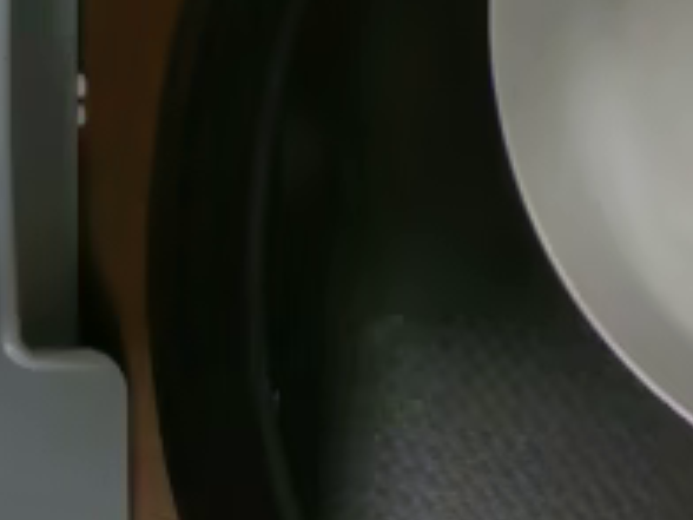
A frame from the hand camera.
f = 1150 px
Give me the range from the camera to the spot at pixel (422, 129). 272 millimetres.
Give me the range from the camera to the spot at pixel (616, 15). 235 millimetres.
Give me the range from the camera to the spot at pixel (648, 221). 230 millimetres.
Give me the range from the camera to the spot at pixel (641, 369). 216 millimetres.
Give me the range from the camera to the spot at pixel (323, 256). 293 millimetres.
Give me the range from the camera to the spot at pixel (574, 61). 236 millimetres.
